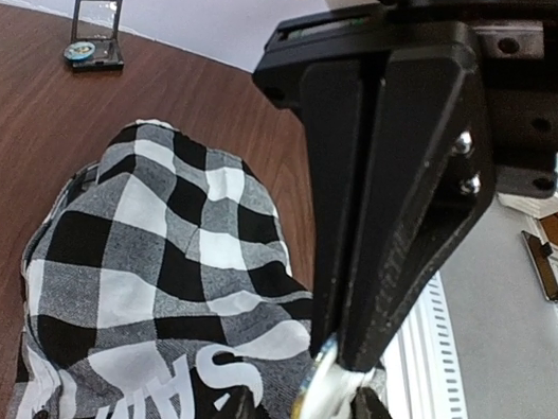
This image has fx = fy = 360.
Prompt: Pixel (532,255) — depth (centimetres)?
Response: 56.4 cm, roughly.

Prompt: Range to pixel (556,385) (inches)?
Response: The camera is 15.3 in from pixel (556,385).

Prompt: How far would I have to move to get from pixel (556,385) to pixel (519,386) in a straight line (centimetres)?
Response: ~11.9 cm

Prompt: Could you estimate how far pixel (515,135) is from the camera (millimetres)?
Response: 93 mm or so.

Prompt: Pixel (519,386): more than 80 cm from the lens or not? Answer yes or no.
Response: no

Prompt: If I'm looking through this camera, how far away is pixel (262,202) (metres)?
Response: It's roughly 0.354 m from the lens.

